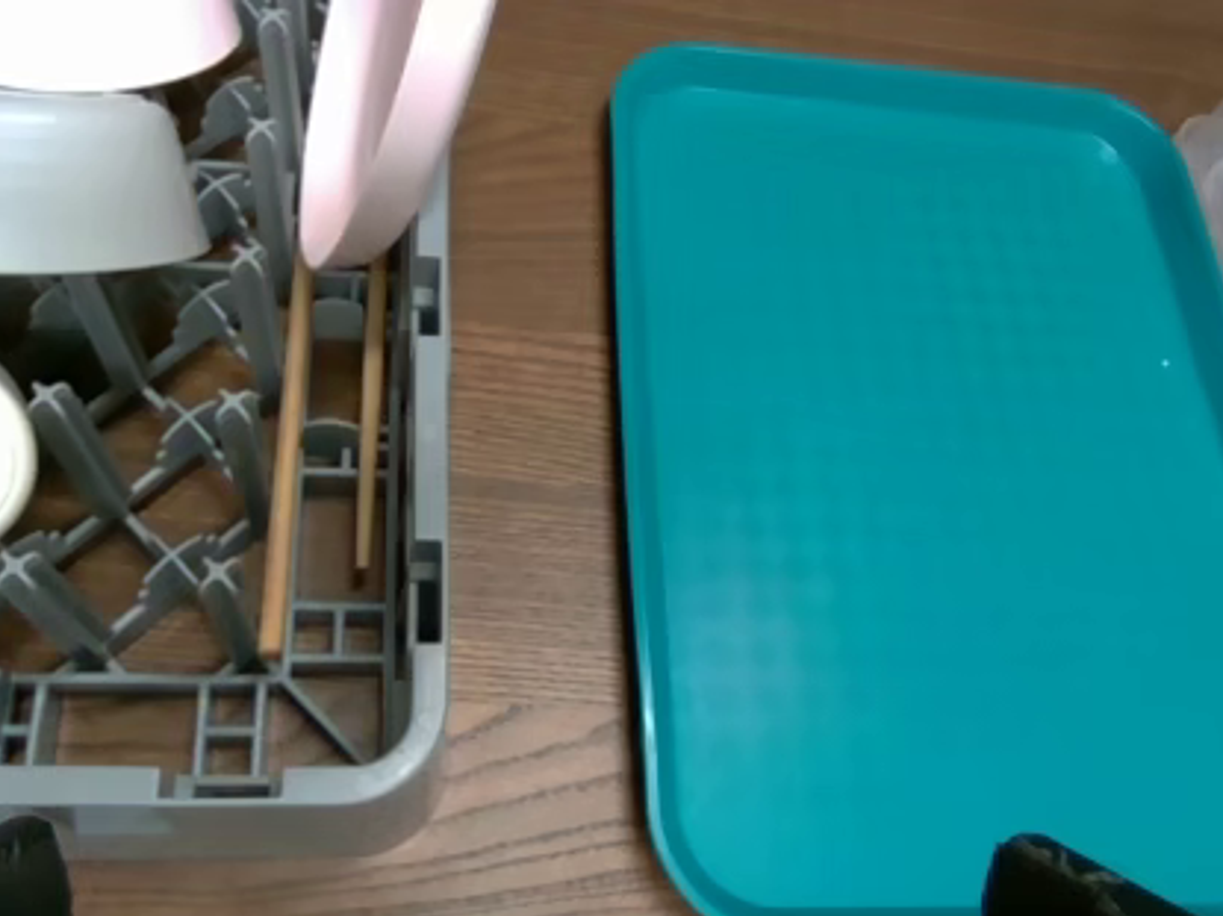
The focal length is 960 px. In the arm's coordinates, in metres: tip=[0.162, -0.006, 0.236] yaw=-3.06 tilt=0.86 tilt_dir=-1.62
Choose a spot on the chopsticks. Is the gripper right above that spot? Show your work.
Chopsticks: at (287, 472)
Where the gripper would land: (412, 911)
Gap right in the image ≈ -0.053 m
Gap up in the image ≈ 0.139 m
Image right, in the arm's axes = (cos(yaw), sin(yaw)) = (cos(-3.06), sin(-3.06)) = (-0.997, -0.082)
Image up, in the arm's axes = (-sin(yaw), cos(yaw)) = (0.082, -0.997)
Move = gap right · image right + gap up · image up = -0.053 · (-0.997, -0.082) + 0.139 · (0.082, -0.997) = (0.064, -0.134) m
New position = tip + move = (0.162, -0.006) + (0.064, -0.134) = (0.226, -0.140) m
Distance to move = √(0.064² + (-0.134)²) = 0.148 m
Lined up (within 0.02 m)? 0.148 ≥ 0.02, so no
